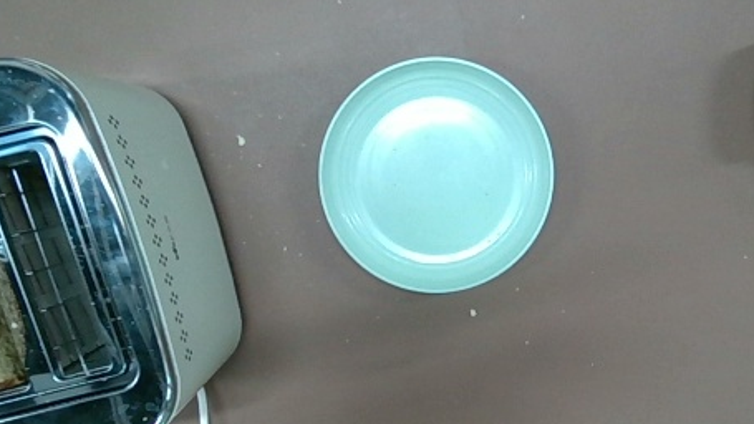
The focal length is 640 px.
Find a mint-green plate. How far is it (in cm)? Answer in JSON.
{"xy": [436, 151], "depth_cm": 55.9}
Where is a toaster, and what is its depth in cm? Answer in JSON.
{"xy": [75, 176], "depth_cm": 37.5}
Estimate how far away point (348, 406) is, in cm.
59.8
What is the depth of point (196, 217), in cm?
50.1
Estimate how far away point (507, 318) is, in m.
0.593
